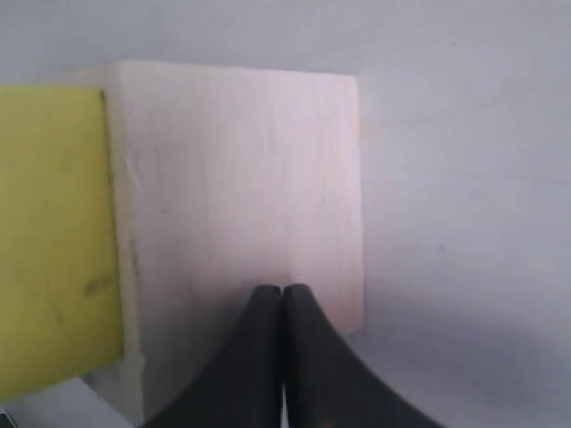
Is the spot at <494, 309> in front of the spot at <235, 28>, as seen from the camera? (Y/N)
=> Y
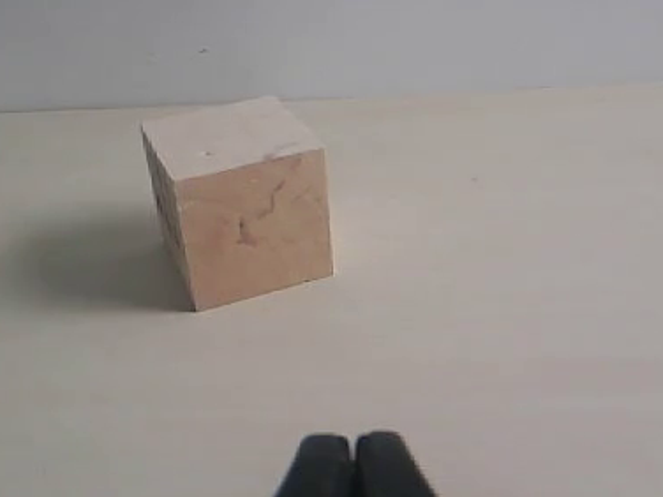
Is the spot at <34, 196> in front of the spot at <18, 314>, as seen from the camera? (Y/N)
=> N
